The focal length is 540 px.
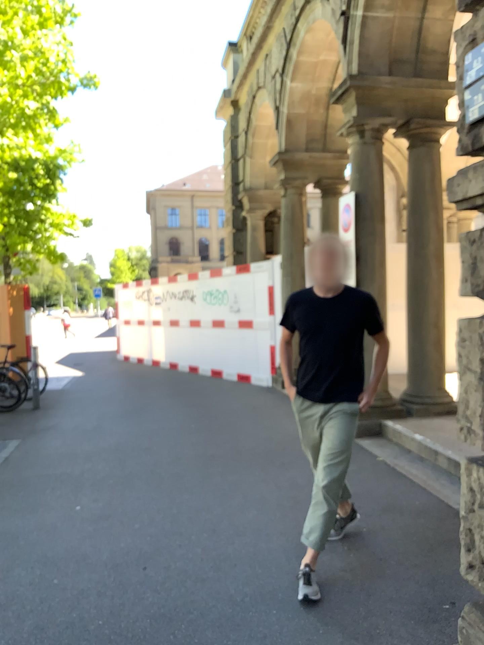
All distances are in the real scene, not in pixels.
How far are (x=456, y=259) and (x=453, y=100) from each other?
543mm

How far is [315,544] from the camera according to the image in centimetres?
271

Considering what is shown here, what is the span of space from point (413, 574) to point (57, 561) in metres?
2.00

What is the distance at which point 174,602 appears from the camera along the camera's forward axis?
106 inches

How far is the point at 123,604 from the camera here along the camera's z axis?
269 centimetres

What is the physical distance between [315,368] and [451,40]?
1647 millimetres

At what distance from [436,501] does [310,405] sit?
5.22ft

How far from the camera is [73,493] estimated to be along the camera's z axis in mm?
4301

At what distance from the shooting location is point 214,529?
11.6 feet

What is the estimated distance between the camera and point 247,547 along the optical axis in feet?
10.7

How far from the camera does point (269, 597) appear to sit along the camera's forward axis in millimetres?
2695

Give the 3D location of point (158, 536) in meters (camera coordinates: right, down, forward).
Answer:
(-0.53, 1.37, 3.45)

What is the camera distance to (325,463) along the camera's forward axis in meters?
2.83

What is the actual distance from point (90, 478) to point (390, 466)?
255cm

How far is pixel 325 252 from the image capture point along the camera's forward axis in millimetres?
2826

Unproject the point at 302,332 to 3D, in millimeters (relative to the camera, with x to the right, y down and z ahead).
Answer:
(325, 65, 2973)

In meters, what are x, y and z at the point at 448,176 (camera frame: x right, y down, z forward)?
(0.73, -0.52, 1.95)
